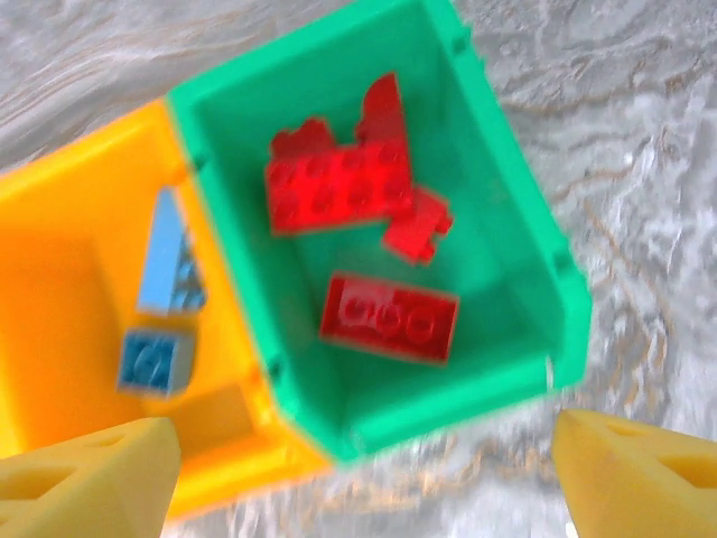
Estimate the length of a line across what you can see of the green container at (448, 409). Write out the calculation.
Real size ~ 17.9 cm
Opposite edges: (311, 25), (461, 419)
Size in the image = sqrt((461 - 311)**2 + (419 - 25)**2) = 422 px
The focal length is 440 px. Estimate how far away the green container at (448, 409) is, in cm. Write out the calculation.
Distance from the camera = focal length * real size / size in the image = 440 * 17.9 / 422 = 18.7 cm
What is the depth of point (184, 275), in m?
0.226
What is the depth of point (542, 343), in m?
0.189
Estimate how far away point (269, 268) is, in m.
0.188
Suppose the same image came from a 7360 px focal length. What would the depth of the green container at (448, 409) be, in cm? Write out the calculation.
Distance from the camera = focal length * real size / size in the image = 7360 * 17.9 / 422 = 312.2 cm
